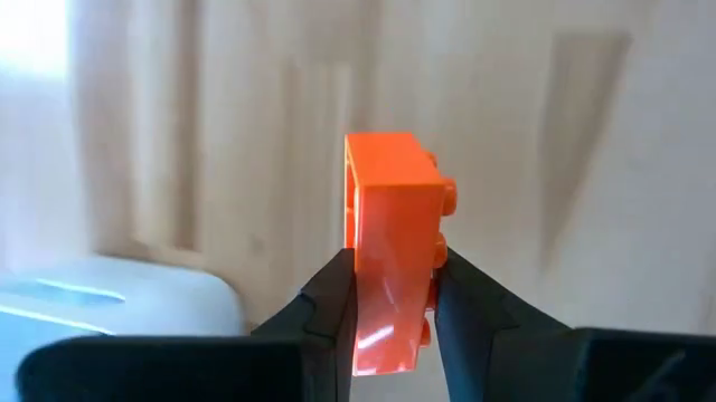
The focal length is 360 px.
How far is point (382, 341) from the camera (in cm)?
9.7
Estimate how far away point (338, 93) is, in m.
0.18
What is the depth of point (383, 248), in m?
0.09
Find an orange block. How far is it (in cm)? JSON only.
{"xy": [401, 195], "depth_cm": 8.0}
